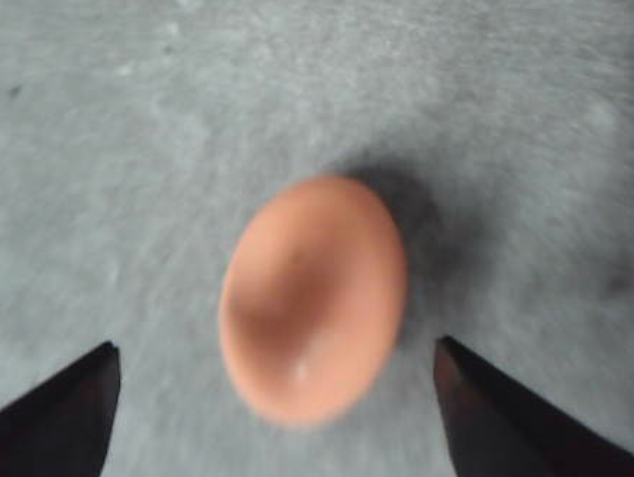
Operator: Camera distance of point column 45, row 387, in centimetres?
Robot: 10.1 cm or so.
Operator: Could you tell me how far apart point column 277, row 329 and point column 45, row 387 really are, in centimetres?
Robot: Around 5.6 cm, point to point.
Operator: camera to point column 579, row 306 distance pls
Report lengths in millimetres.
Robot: I'd say 163 mm.
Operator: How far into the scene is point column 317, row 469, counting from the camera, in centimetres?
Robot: The depth is 17.5 cm.
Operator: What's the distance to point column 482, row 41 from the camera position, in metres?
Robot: It's 0.176 m away.
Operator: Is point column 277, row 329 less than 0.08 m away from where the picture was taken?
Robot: no
